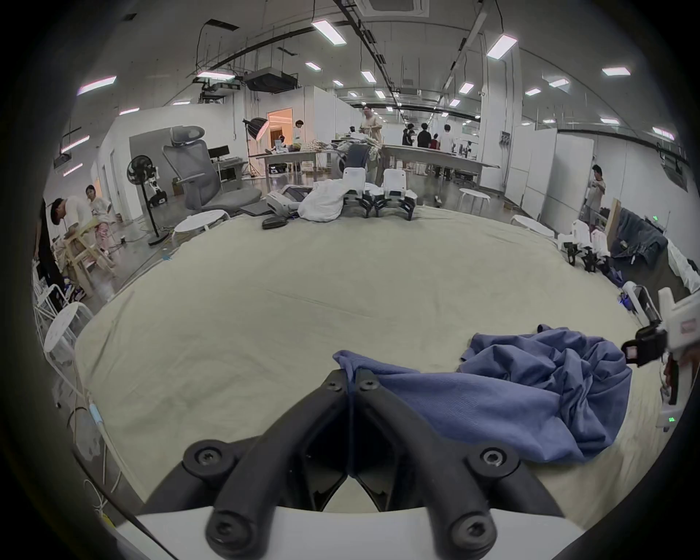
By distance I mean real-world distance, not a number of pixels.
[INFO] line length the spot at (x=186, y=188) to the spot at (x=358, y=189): 125.5 cm.
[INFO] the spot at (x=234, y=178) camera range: 560.6 cm.
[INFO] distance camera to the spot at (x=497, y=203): 357.0 cm.
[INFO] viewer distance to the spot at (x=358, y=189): 72.8 cm.
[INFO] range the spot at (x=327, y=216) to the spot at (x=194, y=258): 45.0 cm.
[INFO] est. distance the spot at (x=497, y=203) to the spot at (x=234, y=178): 750.5 cm.
